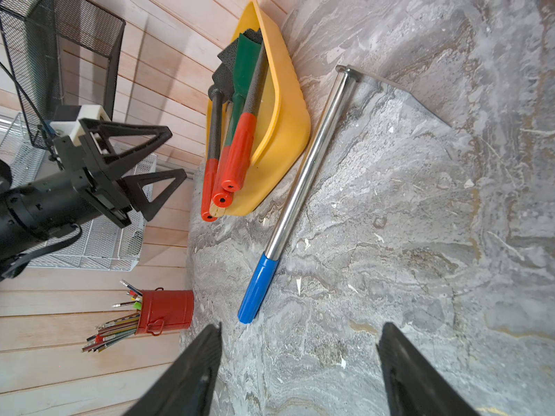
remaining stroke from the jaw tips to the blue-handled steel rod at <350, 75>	23.5 centimetres.
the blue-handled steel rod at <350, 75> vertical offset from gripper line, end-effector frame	Up 9.3 centimetres.
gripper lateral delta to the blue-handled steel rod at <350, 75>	Right 5.3 centimetres.
